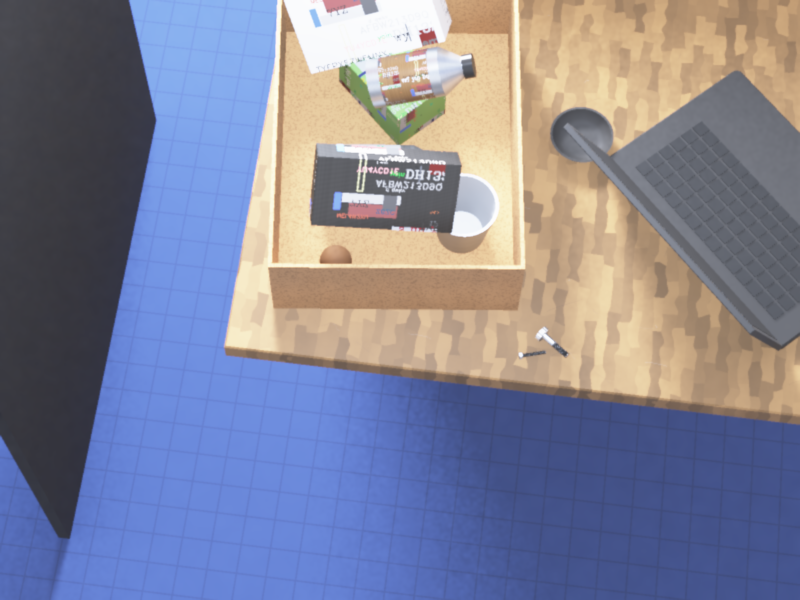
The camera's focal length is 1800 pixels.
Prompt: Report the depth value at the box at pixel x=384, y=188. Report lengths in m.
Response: 2.11

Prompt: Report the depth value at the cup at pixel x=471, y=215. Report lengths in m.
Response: 2.25

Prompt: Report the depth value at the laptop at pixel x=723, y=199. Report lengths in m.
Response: 2.26

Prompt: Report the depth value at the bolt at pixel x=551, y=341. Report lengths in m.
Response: 2.18

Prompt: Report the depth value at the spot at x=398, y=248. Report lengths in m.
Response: 2.24

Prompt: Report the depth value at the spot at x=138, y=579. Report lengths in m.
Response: 3.02

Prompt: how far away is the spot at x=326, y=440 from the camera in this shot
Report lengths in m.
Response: 3.12

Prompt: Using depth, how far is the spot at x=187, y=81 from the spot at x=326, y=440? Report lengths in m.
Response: 0.77

